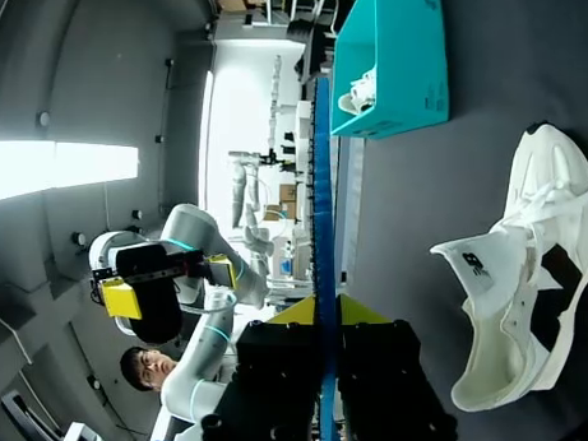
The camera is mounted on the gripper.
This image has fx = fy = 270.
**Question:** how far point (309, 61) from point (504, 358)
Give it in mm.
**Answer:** I'd say 3771 mm.

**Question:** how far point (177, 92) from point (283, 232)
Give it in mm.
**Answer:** I'd say 3336 mm.

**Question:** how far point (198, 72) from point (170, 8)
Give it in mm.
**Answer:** I'd say 1430 mm.

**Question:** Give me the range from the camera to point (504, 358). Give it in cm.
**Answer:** About 16.8 cm.

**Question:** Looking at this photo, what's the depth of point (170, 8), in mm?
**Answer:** Its depth is about 3083 mm.

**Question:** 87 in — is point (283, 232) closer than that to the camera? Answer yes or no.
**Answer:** No.

